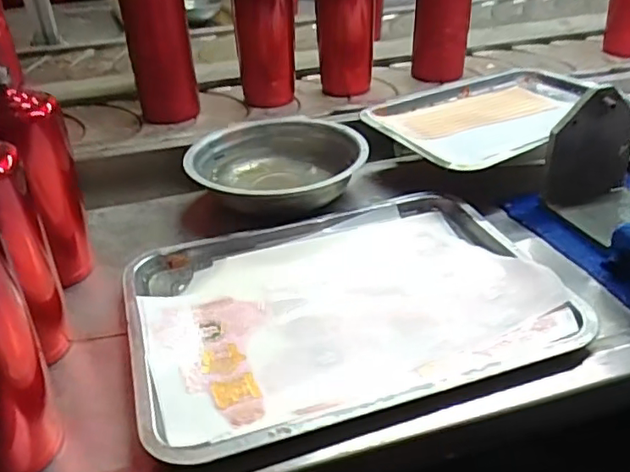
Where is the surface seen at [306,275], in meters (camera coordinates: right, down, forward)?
(-0.007, 0.036, 0.546)

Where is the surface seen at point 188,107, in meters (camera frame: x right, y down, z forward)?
(-0.204, -0.207, 0.961)

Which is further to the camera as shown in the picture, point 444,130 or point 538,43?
point 538,43

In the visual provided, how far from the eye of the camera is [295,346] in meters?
0.466

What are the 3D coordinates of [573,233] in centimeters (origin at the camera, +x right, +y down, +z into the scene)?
(26.1, -0.2, 60.2)

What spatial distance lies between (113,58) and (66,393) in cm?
86.8

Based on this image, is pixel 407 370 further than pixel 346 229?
No

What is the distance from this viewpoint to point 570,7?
1.318 meters

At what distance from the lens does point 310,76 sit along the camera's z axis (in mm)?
974

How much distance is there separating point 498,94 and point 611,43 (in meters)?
0.344

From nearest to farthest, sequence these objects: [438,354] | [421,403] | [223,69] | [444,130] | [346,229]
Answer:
1. [421,403]
2. [438,354]
3. [346,229]
4. [444,130]
5. [223,69]

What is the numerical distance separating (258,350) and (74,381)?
14.2 cm

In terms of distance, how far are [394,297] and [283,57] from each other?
1.878 feet

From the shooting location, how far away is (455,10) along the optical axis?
90.7 cm

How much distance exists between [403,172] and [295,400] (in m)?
0.421

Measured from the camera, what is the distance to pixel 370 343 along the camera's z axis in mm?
468

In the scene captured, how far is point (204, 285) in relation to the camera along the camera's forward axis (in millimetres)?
542

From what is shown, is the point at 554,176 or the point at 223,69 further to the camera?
the point at 223,69

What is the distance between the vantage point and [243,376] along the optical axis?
440mm

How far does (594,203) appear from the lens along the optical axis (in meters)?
0.628

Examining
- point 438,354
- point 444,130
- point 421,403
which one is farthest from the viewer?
point 444,130

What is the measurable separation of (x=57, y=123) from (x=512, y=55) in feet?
2.649

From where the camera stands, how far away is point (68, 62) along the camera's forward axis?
1.166 metres
